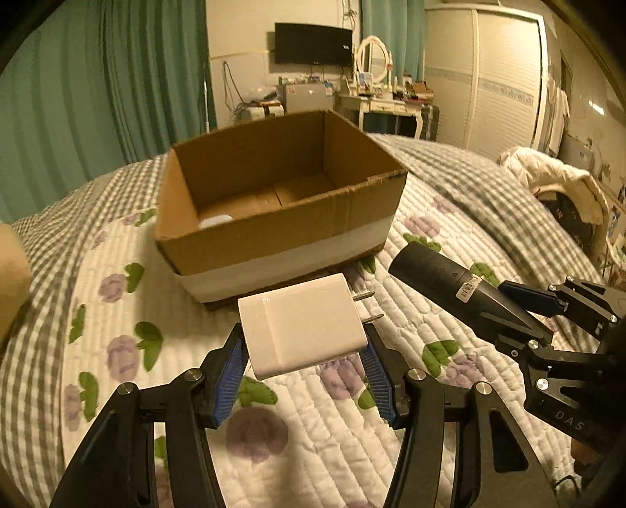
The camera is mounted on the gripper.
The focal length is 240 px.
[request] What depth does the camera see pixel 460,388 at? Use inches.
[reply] Depth: 2.7 inches.
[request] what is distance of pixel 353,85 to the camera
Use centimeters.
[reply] Somewhere near 166.8 centimeters.
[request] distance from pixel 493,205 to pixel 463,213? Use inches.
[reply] It comes to 2.4 inches.
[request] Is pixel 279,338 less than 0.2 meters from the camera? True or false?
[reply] True
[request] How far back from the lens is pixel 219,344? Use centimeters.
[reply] 20.2 centimeters.
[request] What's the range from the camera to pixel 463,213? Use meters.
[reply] About 0.293 meters from the camera.
